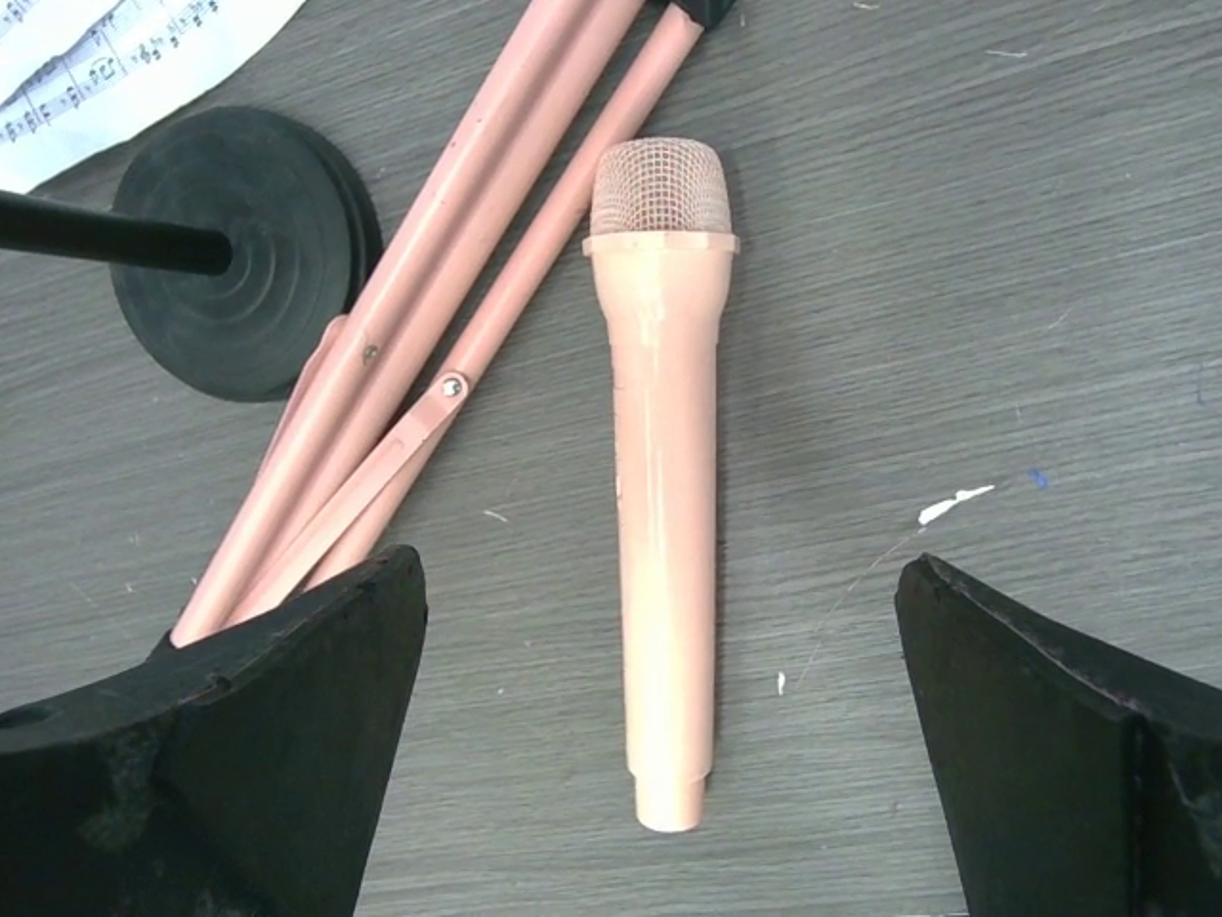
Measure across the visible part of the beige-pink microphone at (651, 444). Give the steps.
True size ≈ 21.3 cm
Opposite edges: (635, 778), (666, 139)
Size in the image = sqrt((666 - 635)^2 + (778 - 139)^2) = 640 px
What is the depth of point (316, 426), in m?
0.27
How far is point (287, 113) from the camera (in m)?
0.32
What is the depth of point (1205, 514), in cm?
26.5
